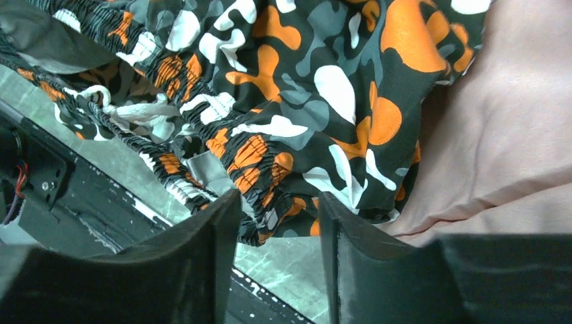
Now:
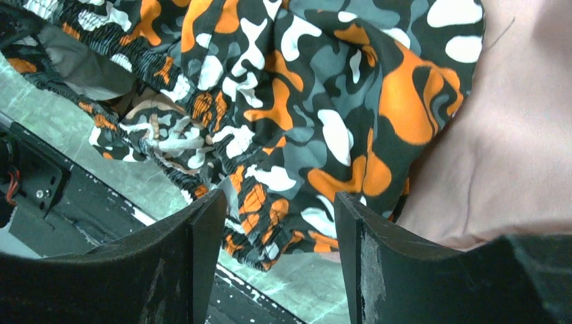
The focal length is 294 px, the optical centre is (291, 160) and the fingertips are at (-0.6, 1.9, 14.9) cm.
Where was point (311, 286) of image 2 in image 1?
[313, 279]
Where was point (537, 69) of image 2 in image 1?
[552, 16]
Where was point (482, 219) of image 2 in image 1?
[490, 180]
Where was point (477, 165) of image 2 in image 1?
[485, 125]
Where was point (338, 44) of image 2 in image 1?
[338, 2]
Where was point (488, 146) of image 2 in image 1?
[497, 103]
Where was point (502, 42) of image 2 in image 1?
out of view
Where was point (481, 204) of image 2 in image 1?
[490, 164]
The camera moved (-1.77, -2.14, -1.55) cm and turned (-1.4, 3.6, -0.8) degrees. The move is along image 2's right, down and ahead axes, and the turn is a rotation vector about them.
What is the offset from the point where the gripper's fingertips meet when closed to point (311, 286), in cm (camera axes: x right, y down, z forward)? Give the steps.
In image 1: (313, 279)
Lens distortion: small
Corrected for the turn = (313, 279) rotated by (1.4, -3.6, 0.8) degrees = (293, 271)
Shift in x = 293 - 311 = -18 px
Pixels from centre = 293 - 291 = 2 px
Depth = (focal length * move right - pixels from centre * move ahead) / shift = (294 * (-1.77) - 2 * (-1.55)) / (-18) = (-520.38 - (-3.1)) / (-18) = -517.28 / (-18) = 28.7 cm
Right of the camera = (x - centre x) * depth / focal length = (311 - 291) * 28.7 / 294 = 2.0 cm
Down from the camera = (y - centre y) * depth / focal length = (286 - 160) * 28.7 / 294 = 12.3 cm
From the fingertips = (right, down, depth) - fingertips = (2.0, 12.3, 28.7) - (-0.6, 1.9, 14.9) = (2.6, 10.4, 13.8) cm
Between the fingers? no
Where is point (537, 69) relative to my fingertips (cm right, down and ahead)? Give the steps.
In image 1: (552, 16)
Lens distortion: small
Corrected for the turn = (552, 16) rotated by (1.4, -3.6, 0.8) degrees = (525, 18)
Shift in y = 18 - 69 = -51 px
Pixels from centre = 18 - 160 = -142 px
Depth = (focal length * move down - pixels from centre * move ahead) / shift = (294 * (-2.14) - (-142) * (-1.55)) / (-51) = (-629.16 - 220.1) / (-51) = -849.26 / (-51) = 16.7 cm
Right of the camera: about 14.2 cm
Down from the camera: about -5.2 cm
From the fingertips = (right, down, depth) - fingertips = (14.2, -5.2, 16.7) - (-0.6, 1.9, 14.9) = (14.8, -7.1, 1.8) cm
Between the fingers? no
